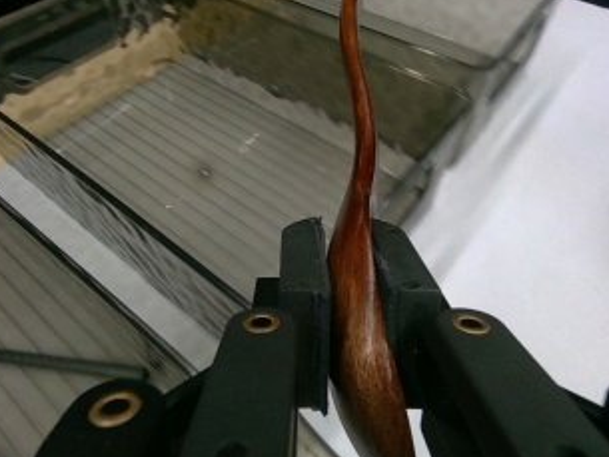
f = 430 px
**How far from the surface at (564, 332) is the surface at (594, 326)?**
1.7 cm

**Tell me the distance between the camera and the surface at (564, 332).**
21.9 cm

**Say the depth of the surface at (164, 194).**
27.3 cm

**How far is the surface at (526, 368) from me, looking through this camera?**
6.1 cm

**What's the camera's distance to the surface at (208, 188)?**
27.5 cm

**Depth reading at the surface at (96, 250)?**
24.8 cm

**Which of the surface at (470, 24) and the surface at (594, 326) is at the front, depth-wise?**
The surface at (594, 326)

